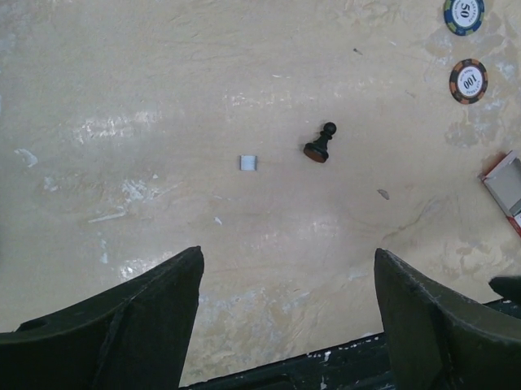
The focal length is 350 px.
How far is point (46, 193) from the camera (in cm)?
24.7
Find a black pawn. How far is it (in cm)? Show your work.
Position in the image: (315, 148)
Opposite edges: (310, 158), (335, 131)
Apparent size = sqrt((335 - 310)^2 + (158 - 131)^2) = 37 px
Real size ≈ 3.1 cm
Distance = focal length * real size / apparent size = 350 * 3.1 / 37 = 29.3 cm
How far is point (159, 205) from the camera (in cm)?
26.9
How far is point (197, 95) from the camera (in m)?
0.26
